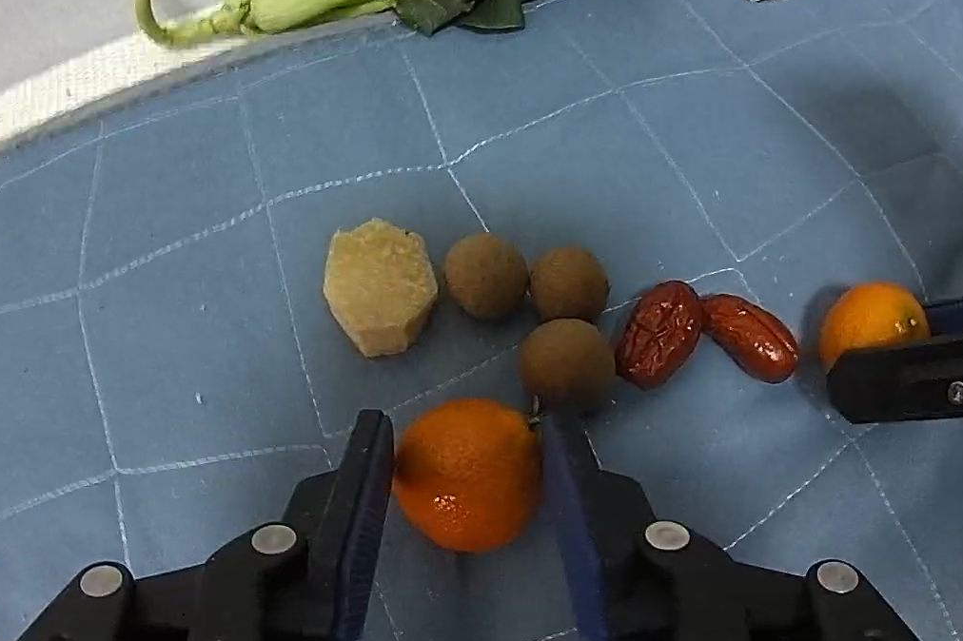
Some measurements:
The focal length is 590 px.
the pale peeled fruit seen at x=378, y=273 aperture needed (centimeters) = 2.7
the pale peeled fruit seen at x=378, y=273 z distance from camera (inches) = 5.6
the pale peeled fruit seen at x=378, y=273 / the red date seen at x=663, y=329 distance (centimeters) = 7.2
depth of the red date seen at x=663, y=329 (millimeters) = 138
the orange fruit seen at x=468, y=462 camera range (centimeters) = 11.2
